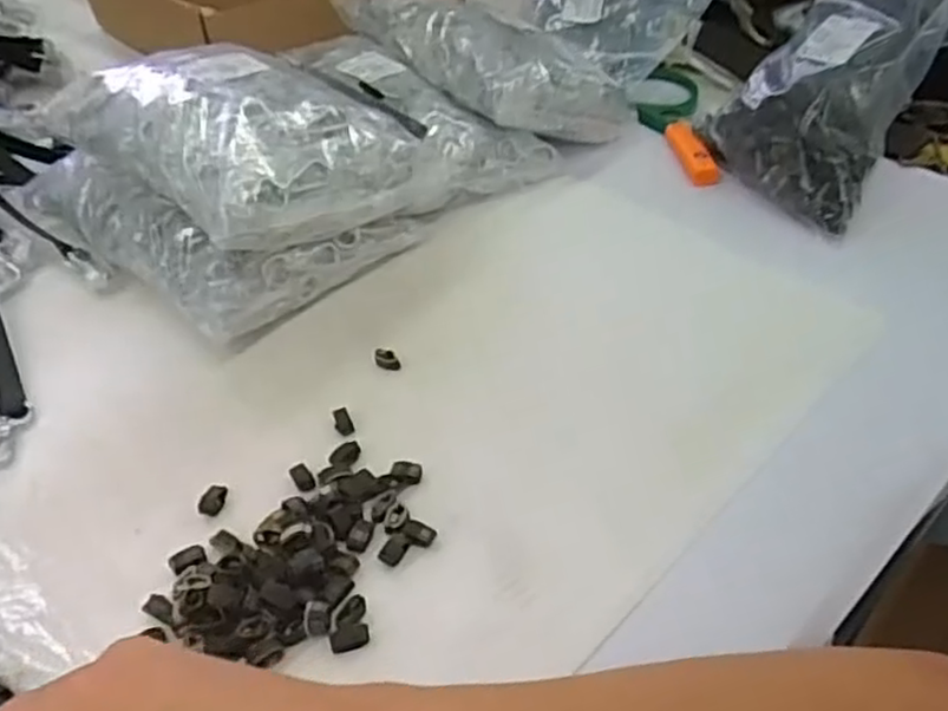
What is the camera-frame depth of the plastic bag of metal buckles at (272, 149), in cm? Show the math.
Opposite edges: (51, 108), (447, 184)
Physical span parallel to the image plane ≈ 29.2 cm
Span in pixels = sqrt((447 - 51)^2 + (184 - 108)^2) = 403 px
Focal length ≈ 810 px
Distance from the camera = focal length * physical span / span in pixels = 810 * 29.2 / 403 = 58.7 cm
